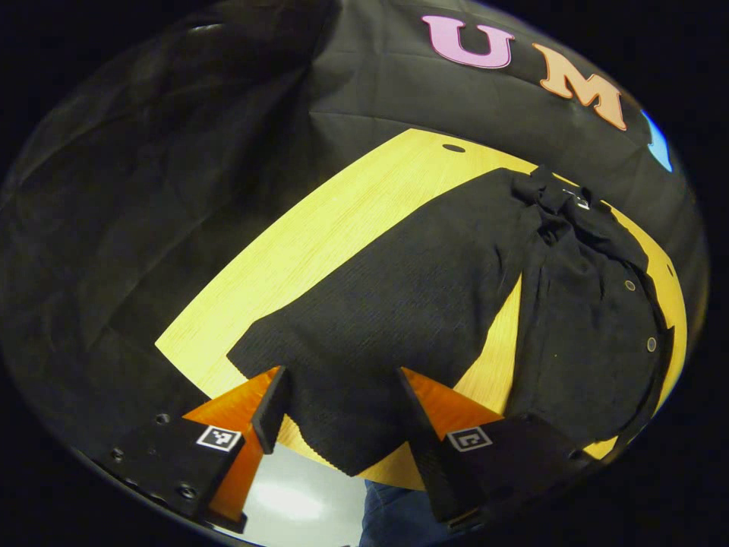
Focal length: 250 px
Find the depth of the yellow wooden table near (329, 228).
219 millimeters
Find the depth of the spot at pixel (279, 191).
708 millimeters
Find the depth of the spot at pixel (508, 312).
161 millimeters
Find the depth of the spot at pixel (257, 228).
662 millimeters
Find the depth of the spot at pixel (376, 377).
128 millimeters
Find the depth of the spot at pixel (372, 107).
648 millimeters
